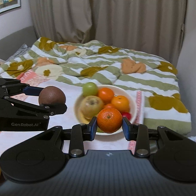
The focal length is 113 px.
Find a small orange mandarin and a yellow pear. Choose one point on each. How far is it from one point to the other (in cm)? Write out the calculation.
Small orange mandarin: at (109, 120), depth ≈ 12.9 cm
Yellow pear: at (91, 106), depth ≈ 30.8 cm
Offset in the image plane ≈ 4.9 cm
Depth offset = 30.8 - 12.9 = 17.9 cm
Straight-line distance = √(offset in the image plane² + depth offset²) = √(4.9² + 17.9²) = 18.6 cm
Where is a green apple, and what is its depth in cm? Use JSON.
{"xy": [90, 89], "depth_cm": 35.5}
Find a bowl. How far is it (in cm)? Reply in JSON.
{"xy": [130, 97], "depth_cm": 37.5}
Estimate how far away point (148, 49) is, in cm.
130.8
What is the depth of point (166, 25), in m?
1.02
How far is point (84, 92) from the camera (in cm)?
36.3
